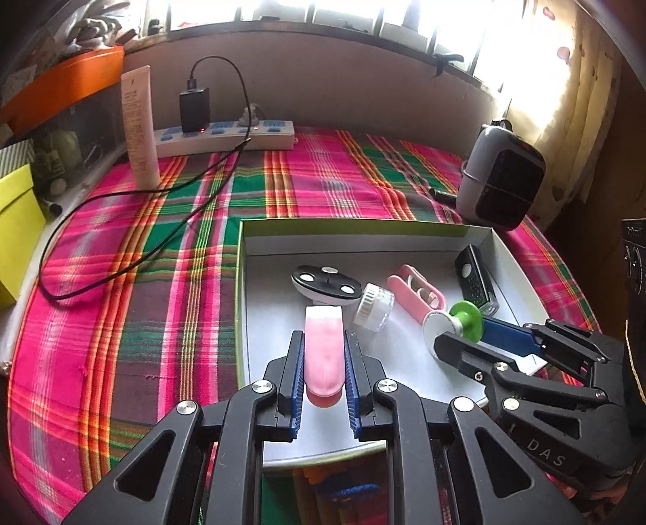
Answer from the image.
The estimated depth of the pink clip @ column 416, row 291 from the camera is 18 centimeters.
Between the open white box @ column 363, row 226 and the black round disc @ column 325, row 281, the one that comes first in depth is the black round disc.
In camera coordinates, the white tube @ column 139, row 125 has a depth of 17 centimeters.
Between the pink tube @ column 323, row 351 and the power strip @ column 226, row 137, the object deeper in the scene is the power strip.
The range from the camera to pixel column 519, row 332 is 12 centimeters.
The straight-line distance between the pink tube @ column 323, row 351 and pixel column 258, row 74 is 49 centimeters.
